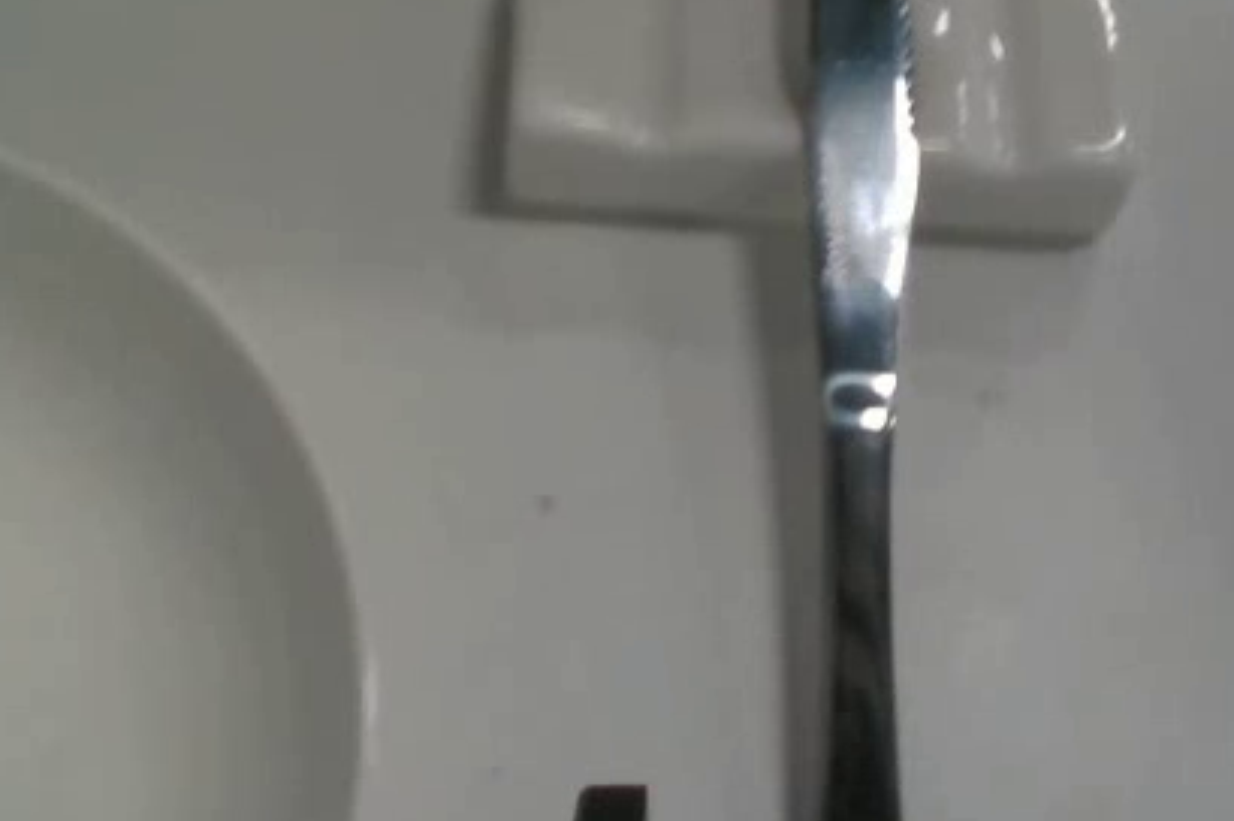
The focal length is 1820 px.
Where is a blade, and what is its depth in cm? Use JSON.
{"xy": [864, 46], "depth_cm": 29.0}
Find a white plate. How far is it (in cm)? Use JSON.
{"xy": [52, 692], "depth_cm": 25.9}
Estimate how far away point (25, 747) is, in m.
0.256
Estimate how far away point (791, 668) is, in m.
0.282
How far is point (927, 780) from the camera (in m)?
0.280
